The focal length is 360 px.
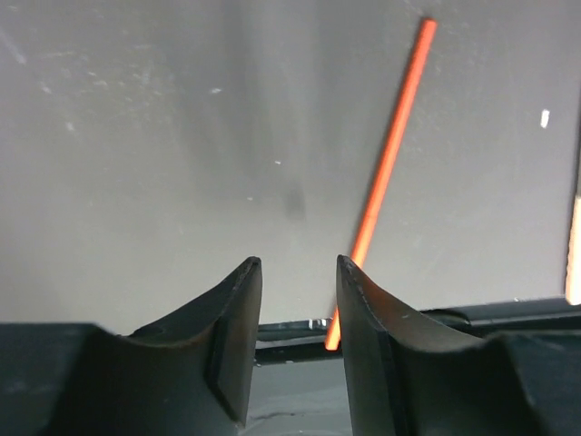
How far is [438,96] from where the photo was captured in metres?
0.147

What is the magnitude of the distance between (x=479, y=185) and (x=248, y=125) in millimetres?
115

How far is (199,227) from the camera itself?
0.179 metres

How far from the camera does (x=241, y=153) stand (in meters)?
0.157

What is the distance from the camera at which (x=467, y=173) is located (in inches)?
6.63

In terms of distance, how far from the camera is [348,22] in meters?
0.130

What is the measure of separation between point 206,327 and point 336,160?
0.106 metres

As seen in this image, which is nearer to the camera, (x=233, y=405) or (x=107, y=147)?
(x=233, y=405)

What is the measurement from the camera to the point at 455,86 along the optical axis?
14.5 cm

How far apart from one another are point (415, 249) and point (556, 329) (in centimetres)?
13.2

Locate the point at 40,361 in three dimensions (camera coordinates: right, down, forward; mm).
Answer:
(-24, 13, 32)

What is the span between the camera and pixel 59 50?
13.1cm

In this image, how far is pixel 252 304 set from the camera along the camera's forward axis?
122mm

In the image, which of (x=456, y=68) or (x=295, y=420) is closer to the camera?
(x=456, y=68)

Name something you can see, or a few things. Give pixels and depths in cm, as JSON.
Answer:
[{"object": "desk", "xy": [135, 136], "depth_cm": 15.1}, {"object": "orange chopstick", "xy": [390, 154], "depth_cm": 16.0}]

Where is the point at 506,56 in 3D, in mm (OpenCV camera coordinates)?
(84, -64, 139)

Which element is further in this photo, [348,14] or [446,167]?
[446,167]

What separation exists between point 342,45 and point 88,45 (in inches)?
3.74
